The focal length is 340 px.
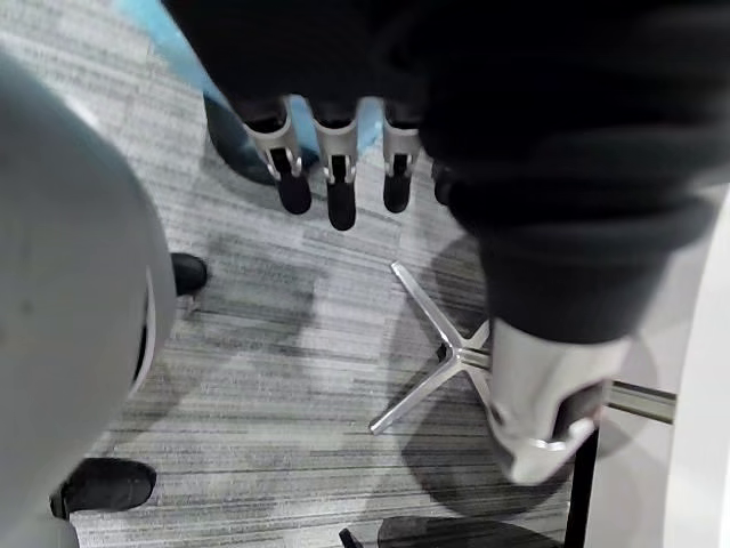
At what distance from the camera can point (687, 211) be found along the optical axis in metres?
0.04

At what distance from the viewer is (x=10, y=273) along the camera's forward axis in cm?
9.9

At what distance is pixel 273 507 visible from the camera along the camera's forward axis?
1.919ft

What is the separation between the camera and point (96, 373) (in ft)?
0.44

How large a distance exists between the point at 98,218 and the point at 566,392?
0.16 meters

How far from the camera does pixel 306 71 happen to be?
6.3 centimetres

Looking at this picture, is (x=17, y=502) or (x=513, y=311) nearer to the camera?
(x=513, y=311)

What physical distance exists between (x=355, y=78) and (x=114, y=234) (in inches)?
4.97

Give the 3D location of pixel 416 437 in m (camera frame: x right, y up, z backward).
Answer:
(0.084, -0.314, -0.702)

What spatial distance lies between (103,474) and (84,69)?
21.93 inches

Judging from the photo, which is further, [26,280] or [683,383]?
[683,383]

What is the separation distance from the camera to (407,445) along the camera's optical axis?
69.3 centimetres

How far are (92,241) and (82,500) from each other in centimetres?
51.4

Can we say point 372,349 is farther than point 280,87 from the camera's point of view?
Yes

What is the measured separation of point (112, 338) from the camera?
0.454 feet

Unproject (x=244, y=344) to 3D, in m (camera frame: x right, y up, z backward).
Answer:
(-0.214, -0.099, -0.563)

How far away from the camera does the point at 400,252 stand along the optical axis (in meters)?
0.69

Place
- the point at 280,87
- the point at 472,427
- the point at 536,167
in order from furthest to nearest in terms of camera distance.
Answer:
the point at 472,427 > the point at 280,87 > the point at 536,167

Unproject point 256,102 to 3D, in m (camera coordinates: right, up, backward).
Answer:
(-0.030, 0.046, -0.087)

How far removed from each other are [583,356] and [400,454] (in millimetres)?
708

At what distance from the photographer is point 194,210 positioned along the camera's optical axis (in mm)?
529

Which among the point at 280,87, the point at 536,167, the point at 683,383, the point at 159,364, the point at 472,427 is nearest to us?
the point at 536,167

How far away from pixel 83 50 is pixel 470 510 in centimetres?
106.2
